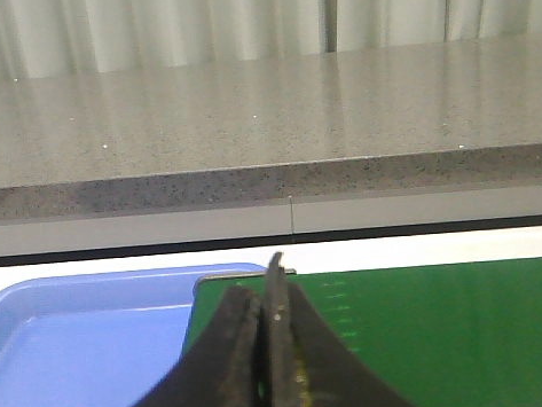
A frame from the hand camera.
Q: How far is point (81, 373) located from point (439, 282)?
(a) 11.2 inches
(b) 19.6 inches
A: a
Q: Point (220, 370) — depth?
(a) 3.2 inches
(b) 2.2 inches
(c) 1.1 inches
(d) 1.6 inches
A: a
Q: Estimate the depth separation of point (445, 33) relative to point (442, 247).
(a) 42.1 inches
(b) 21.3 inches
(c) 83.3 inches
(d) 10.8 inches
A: b
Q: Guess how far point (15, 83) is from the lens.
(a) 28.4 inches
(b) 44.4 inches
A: b
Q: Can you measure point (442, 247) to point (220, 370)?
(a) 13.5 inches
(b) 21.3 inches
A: b
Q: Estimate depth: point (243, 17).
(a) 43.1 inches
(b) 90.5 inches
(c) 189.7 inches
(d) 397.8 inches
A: a
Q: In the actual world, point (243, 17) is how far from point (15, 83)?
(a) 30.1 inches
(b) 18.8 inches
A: b
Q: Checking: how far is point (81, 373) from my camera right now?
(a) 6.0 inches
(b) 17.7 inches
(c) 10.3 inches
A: b
